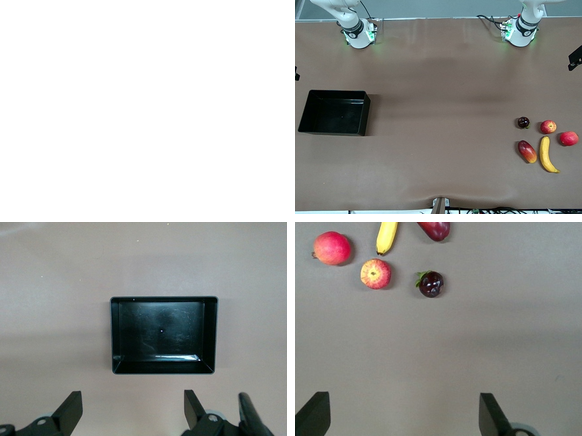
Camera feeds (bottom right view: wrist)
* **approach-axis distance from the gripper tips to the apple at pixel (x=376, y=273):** 16.2 inches.
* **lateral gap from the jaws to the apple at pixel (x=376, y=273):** 3.5 inches to the left.
